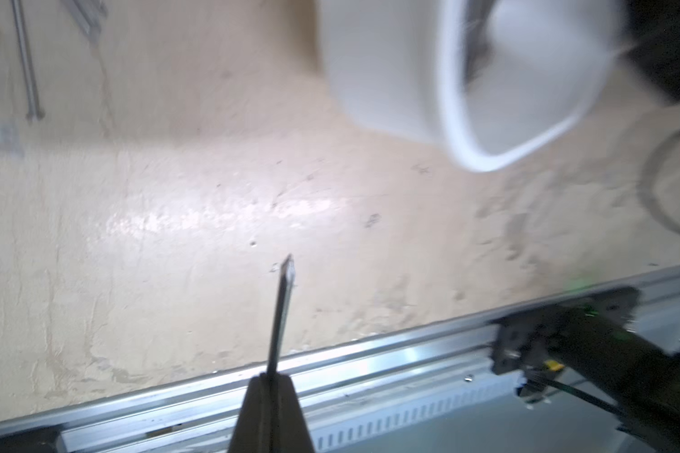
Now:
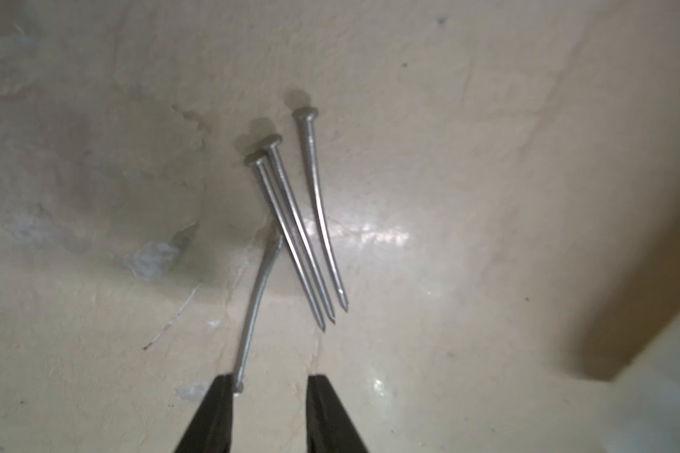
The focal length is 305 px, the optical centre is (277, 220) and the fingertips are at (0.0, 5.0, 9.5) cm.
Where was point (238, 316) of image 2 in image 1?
[9, 27]
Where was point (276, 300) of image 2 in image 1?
[39, 6]
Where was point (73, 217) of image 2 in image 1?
out of view
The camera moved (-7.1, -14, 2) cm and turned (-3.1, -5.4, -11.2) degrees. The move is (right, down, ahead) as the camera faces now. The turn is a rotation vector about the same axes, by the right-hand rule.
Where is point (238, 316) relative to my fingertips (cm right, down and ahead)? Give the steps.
In image 1: (9, 27)
Lens distortion: small
Corrected for the turn = (9, 27) rotated by (3.1, 5.4, 11.2) degrees = (88, -27)
Shift in y = -27 − 316 = -343 px
Pixels from centre = -27 − 220 = -247 px
Depth = (focal length × move down − pixels from centre × move ahead) / shift = (305 × (-14) − (-247) × 2) / (-343) = (-4270 − (-494)) / (-343) = -3776 / (-343) = 11.0 cm
Right of the camera ≈ -1.4 cm
Down from the camera ≈ 3.3 cm
From the fingertips = (right, down, depth) − fingertips = (-1.4, 3.3, 11.0) − (0.0, 5.0, 9.5) = (-1.4, -1.7, 1.5) cm
Between the fingers? no
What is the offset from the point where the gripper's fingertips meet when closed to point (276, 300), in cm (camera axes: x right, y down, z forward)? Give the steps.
In image 1: (39, 6)
Lens distortion: small
Corrected for the turn = (39, 6) rotated by (3.1, 5.4, 11.2) degrees = (119, -45)
Shift in y = -45 − 300 = -345 px
Pixels from centre = -45 − 220 = -265 px
Depth = (focal length × move down − pixels from centre × move ahead) / shift = (305 × (-14) − (-265) × 2) / (-345) = (-4270 − (-530)) / (-345) = -3740 / (-345) = 10.8 cm
Right of the camera = (x − centre x) × depth / focal length = (276 − 277) × 10.8 / 305 = 0.0 cm
Down from the camera = (y − centre y) × depth / focal length = (300 − 220) × 10.8 / 305 = 2.8 cm
From the fingertips = (right, down, depth) − fingertips = (0.0, 2.8, 10.8) − (0.0, 5.0, 9.5) = (0.0, -2.2, 1.3) cm
Between the fingers? no
